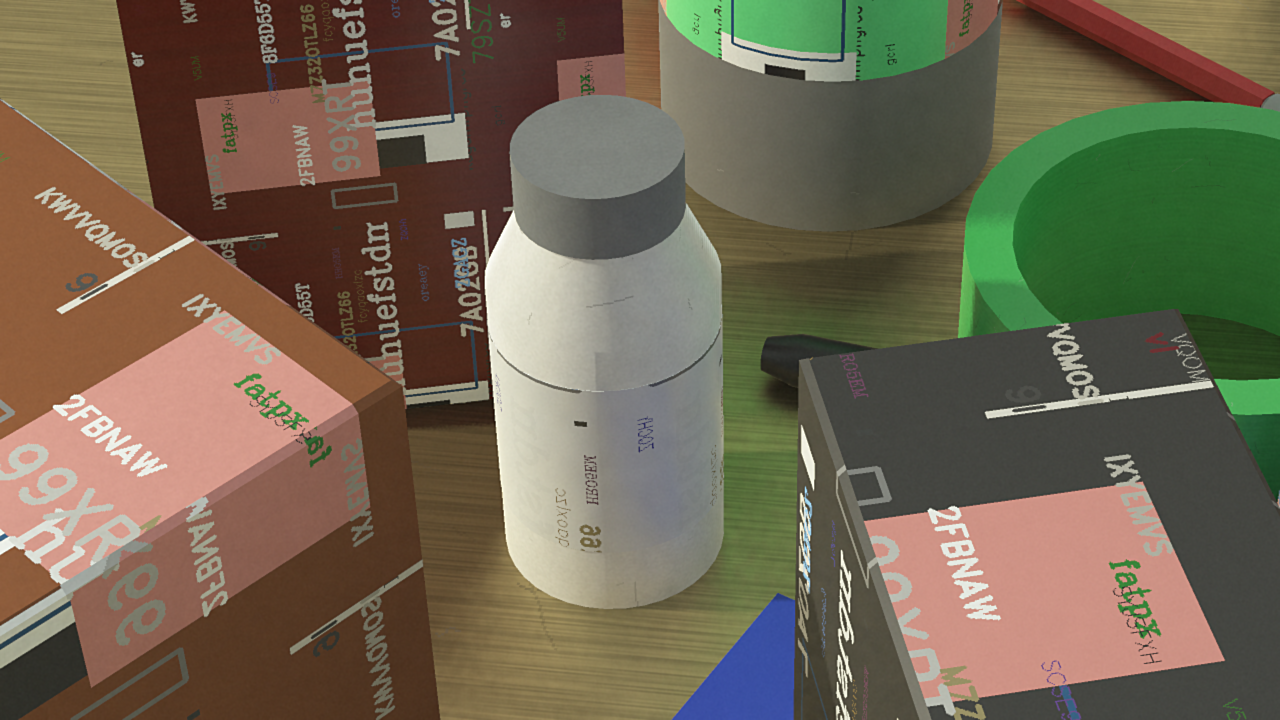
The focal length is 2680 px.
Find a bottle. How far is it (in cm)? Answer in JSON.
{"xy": [606, 358], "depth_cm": 46.2}
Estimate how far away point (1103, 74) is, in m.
0.63
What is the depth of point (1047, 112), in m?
0.62
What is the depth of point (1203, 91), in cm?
61.7
